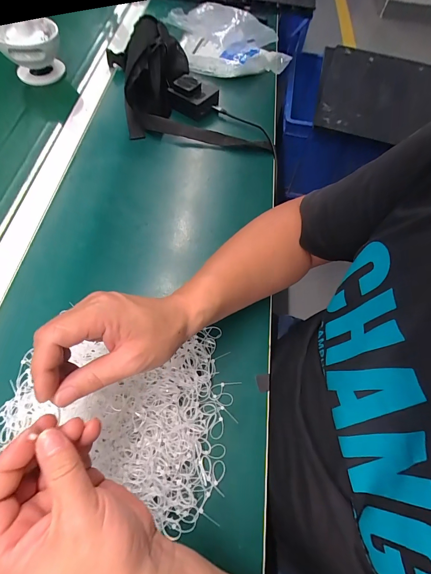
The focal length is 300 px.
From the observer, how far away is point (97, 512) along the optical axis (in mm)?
186

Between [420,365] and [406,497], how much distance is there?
0.085 meters

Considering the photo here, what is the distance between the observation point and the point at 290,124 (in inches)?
32.69

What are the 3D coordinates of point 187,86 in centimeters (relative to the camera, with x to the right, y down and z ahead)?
(-5.1, -36.1, 53.1)

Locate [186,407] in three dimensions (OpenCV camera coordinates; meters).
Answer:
(-0.031, 0.131, 0.321)

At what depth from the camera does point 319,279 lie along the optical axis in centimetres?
52.9

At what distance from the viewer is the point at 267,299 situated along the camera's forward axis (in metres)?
0.376

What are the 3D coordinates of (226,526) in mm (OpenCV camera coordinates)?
(10, 233, 288)

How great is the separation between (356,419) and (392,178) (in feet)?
0.660

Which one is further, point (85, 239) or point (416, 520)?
point (85, 239)

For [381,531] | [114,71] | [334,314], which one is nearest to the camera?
[381,531]

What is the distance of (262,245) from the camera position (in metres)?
0.335

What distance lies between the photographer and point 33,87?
1.959 feet

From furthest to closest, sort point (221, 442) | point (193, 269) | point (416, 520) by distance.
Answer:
1. point (193, 269)
2. point (221, 442)
3. point (416, 520)

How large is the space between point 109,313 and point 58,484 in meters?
0.113

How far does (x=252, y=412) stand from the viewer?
33.9 cm

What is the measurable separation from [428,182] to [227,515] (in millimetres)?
341

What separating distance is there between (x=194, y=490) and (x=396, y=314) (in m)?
0.251

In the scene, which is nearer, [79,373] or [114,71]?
[79,373]

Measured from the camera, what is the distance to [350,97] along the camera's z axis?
2.953 ft

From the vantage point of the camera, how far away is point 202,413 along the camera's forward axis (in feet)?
1.071

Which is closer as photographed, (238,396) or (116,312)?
(116,312)

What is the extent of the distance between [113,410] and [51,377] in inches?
4.49
